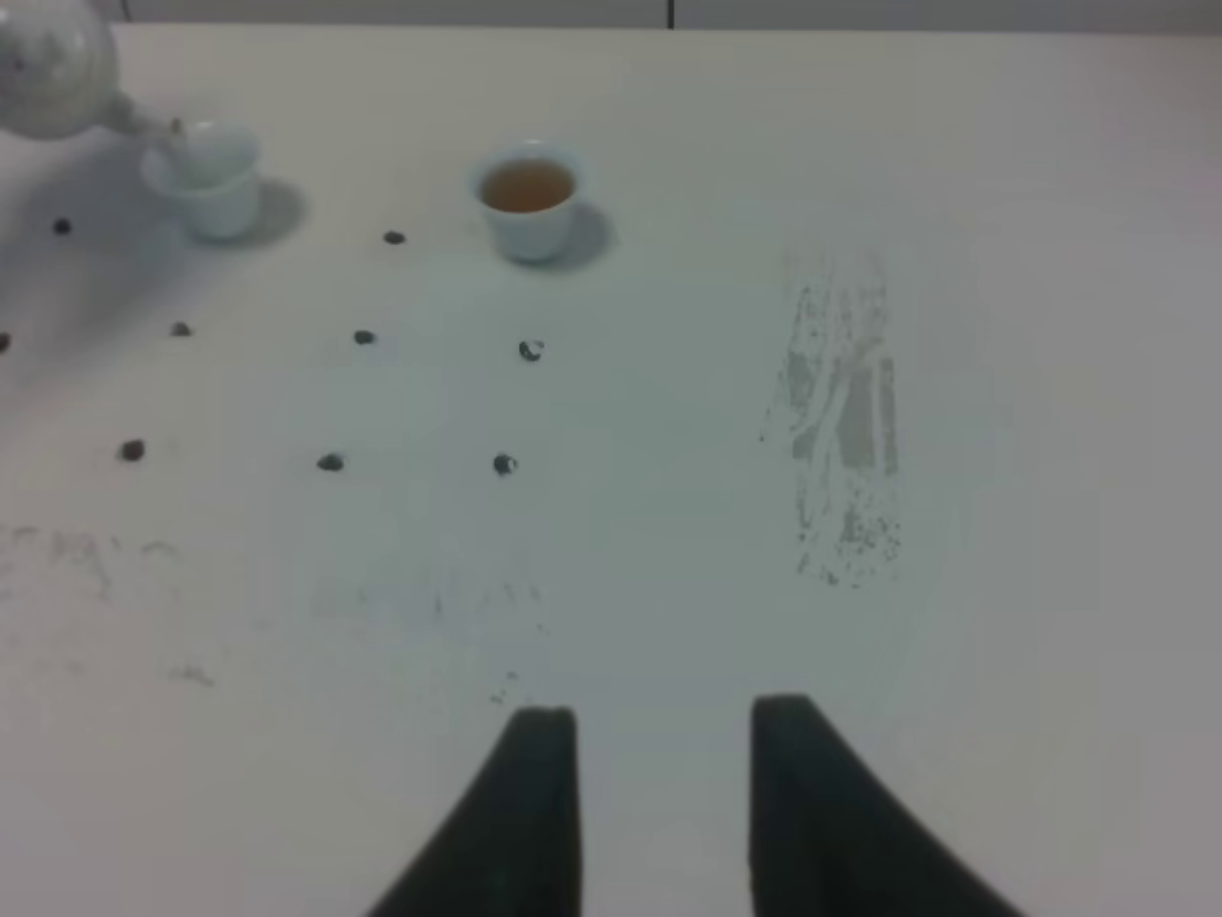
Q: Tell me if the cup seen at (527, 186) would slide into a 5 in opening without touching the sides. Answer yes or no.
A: yes
